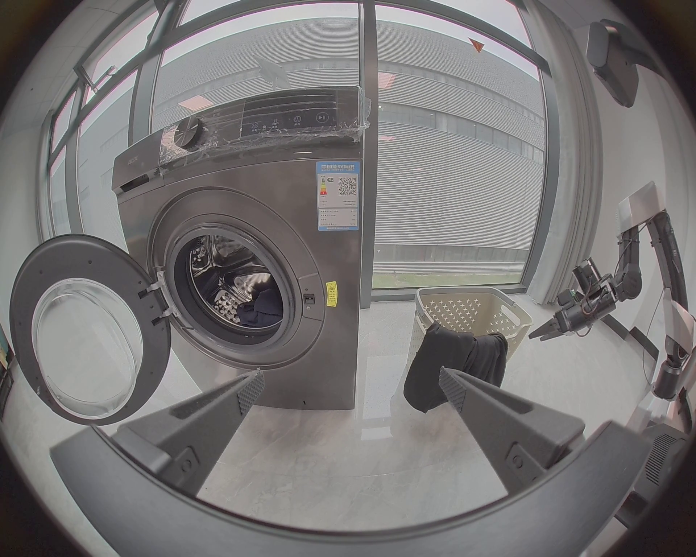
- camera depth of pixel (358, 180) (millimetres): 270
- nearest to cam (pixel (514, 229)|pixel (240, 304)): pixel (240, 304)
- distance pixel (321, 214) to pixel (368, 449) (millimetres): 646
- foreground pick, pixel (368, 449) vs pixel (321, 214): pixel (321, 214)
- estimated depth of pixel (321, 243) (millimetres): 312
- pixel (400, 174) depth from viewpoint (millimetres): 954
